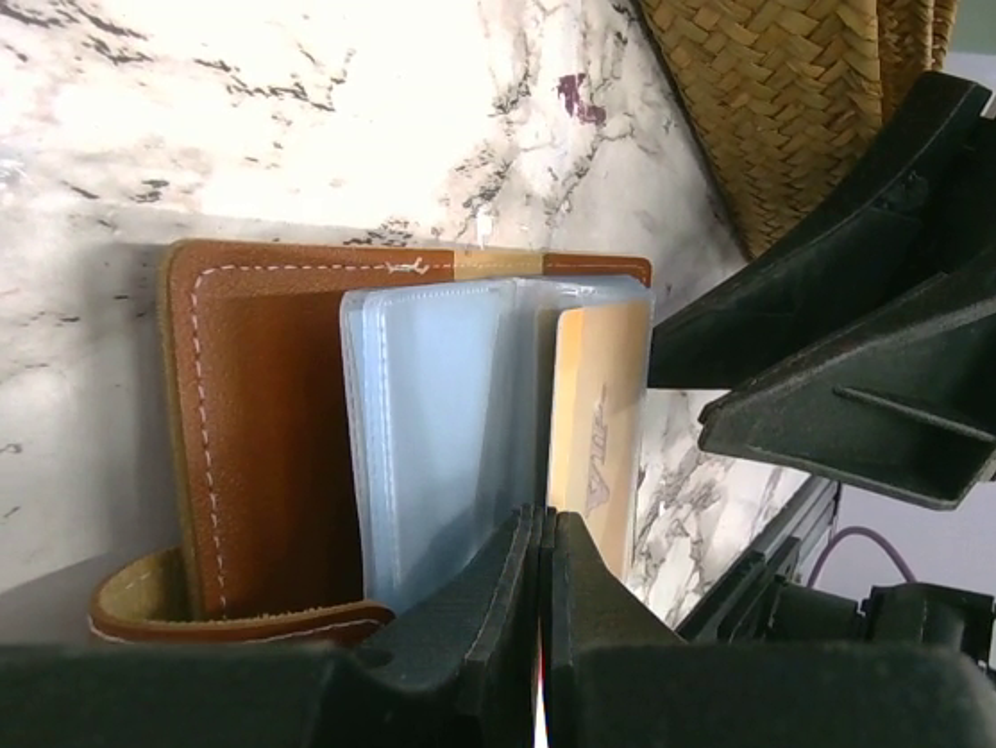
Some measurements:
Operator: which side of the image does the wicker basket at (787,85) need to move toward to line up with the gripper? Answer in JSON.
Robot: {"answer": "left"}
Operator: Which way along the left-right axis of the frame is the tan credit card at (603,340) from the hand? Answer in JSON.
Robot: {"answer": "right"}
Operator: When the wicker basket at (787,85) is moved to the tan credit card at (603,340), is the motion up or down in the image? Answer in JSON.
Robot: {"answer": "down"}
